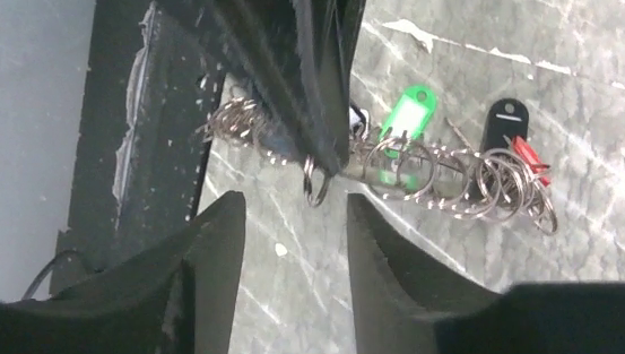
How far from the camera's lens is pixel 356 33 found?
14.3cm

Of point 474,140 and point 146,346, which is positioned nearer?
point 146,346

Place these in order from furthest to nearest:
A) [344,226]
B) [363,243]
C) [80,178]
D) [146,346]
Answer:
[80,178] → [344,226] → [363,243] → [146,346]

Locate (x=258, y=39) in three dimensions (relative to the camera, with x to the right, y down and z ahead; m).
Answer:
(-0.012, -0.030, 0.105)

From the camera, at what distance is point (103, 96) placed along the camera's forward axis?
1.256ft

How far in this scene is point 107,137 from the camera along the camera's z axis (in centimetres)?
39.0

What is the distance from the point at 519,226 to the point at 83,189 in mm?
337

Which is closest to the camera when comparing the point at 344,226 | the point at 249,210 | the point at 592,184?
the point at 592,184

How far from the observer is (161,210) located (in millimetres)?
391

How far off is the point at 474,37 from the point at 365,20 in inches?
2.65

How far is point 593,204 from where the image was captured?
284mm

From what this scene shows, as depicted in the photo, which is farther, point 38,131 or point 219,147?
point 38,131

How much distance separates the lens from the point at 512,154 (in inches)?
11.46

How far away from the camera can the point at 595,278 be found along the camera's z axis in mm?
293

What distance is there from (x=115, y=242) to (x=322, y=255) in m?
0.181

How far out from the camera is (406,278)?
8.2cm

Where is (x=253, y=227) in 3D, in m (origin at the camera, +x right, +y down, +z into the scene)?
(-0.044, 0.037, 0.367)

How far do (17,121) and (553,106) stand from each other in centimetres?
42.3

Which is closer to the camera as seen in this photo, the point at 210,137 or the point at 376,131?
the point at 376,131

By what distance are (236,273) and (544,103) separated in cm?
22.4

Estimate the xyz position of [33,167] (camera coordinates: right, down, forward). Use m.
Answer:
(-0.245, -0.008, 0.428)

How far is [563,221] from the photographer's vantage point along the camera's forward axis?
0.292 metres

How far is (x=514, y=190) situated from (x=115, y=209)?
303 millimetres
